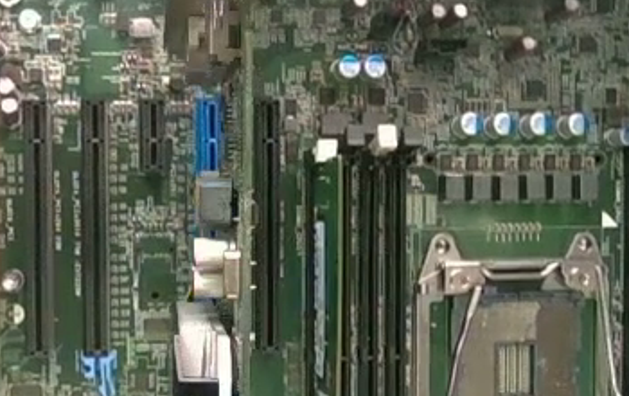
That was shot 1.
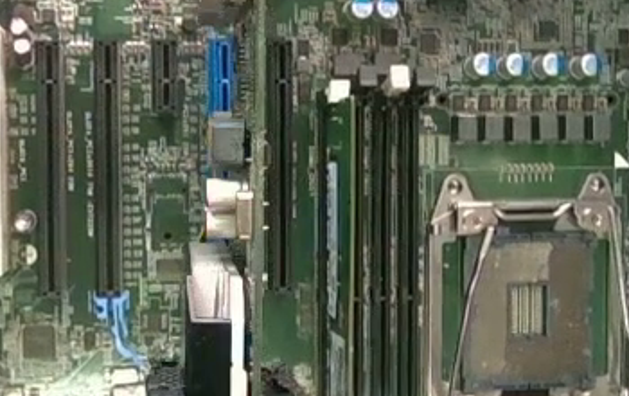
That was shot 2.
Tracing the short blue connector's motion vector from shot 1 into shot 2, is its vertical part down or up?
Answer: Up.
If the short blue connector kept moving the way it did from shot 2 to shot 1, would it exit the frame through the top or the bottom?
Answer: The bottom.
